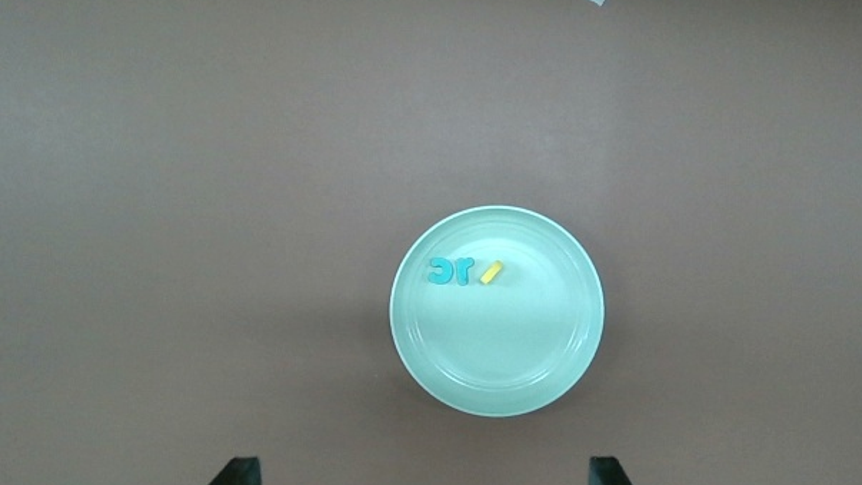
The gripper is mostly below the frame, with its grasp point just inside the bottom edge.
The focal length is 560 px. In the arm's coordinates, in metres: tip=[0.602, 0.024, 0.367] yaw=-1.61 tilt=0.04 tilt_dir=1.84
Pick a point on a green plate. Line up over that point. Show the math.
Green plate: pixel (501, 346)
Where the gripper would land: (467, 285)
Offset right in the picture: about 0.030 m
Offset up in the picture: about -0.060 m
Picture right, in the arm's axes = (cos(yaw), sin(yaw)) = (cos(-1.61), sin(-1.61)) = (-0.039, -0.999)
Picture up, in the arm's axes = (-sin(yaw), cos(yaw)) = (0.999, -0.039)
Move = offset right * picture right + offset up * picture up = 0.030 * (-0.039, -0.999) + (-0.060) * (0.999, -0.039) = (-0.061, -0.028) m
New position = tip + move = (0.602, 0.024) + (-0.061, -0.028) = (0.541, -0.004) m
Length of the move = sqrt((-0.061)^2 + (-0.028)^2) = 0.067 m
Already lined up (within 0.02 m)? 0.067 >= 0.02, so no
